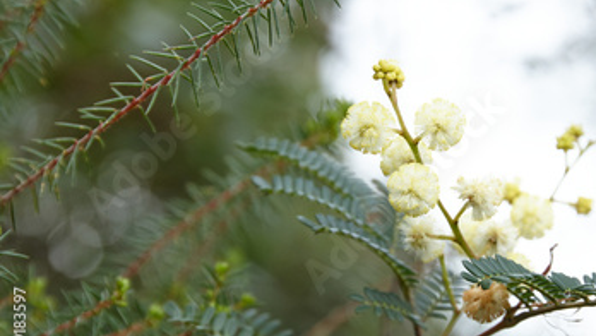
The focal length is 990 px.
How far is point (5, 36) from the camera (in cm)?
20.6
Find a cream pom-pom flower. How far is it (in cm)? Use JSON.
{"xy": [367, 126], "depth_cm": 17.9}
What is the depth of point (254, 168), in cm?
23.5
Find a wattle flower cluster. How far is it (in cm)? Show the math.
Pixel: (478, 198)
Edges: (362, 102), (526, 259)
Span in the image = √((526 − 362)² + (259 − 102)²) = 227 px
Physical span ≈ 4.2 cm
Distance from the camera = focal length × physical span / span in the image = 990 × 4.2 / 227 = 18.3 cm
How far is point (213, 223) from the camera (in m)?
0.243
